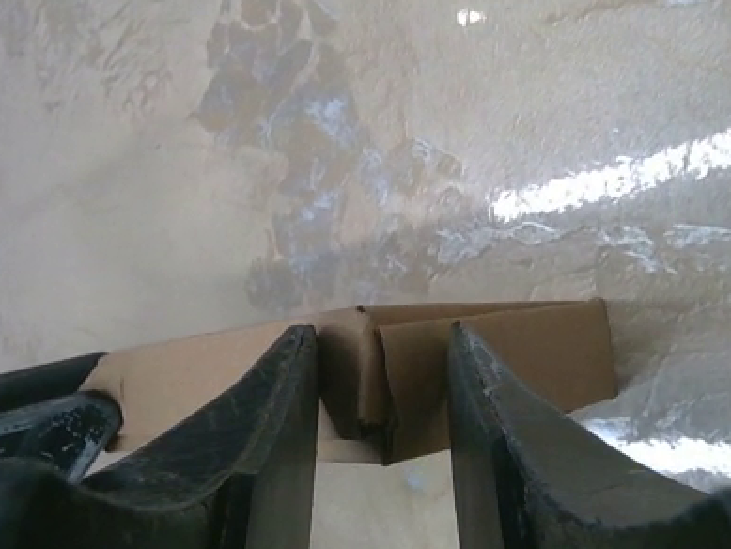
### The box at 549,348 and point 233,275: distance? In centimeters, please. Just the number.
17.9

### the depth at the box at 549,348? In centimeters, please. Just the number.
17.3

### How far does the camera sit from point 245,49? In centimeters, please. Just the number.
30.3

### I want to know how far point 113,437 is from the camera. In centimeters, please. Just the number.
22.1

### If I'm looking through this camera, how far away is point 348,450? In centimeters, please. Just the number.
14.3

